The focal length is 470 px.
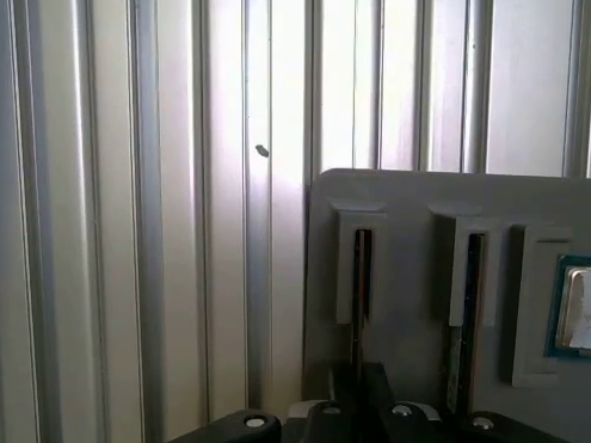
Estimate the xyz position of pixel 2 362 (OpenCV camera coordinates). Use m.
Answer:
(-0.110, 0.053, 0.179)

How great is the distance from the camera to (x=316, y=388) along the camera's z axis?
17.1cm

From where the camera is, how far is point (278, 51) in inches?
6.77

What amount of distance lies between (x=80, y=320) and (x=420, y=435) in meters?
0.134

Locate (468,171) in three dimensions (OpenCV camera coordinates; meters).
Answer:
(0.064, -0.018, 0.172)

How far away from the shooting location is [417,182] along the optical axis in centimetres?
16.4

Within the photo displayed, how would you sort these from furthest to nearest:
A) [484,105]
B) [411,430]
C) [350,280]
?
[484,105] > [350,280] > [411,430]

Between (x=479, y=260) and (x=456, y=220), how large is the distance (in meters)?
0.014

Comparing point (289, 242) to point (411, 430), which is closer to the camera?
point (411, 430)

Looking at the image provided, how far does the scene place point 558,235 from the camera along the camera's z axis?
155mm

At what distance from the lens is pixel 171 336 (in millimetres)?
178

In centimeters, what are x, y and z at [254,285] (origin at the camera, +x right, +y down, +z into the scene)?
(-1.5, 2.4, 17.7)

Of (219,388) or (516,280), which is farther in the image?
(219,388)

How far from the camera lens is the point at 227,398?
0.588 feet

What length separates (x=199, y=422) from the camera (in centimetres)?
18.0

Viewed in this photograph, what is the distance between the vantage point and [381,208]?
16.3 cm

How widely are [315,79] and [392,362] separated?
106 millimetres

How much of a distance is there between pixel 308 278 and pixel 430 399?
2.50 inches

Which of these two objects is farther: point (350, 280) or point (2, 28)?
point (2, 28)

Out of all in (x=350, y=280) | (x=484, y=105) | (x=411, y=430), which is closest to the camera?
(x=411, y=430)

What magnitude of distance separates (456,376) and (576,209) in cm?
7.4

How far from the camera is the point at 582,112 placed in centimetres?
17.1

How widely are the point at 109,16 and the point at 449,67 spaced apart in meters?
0.122
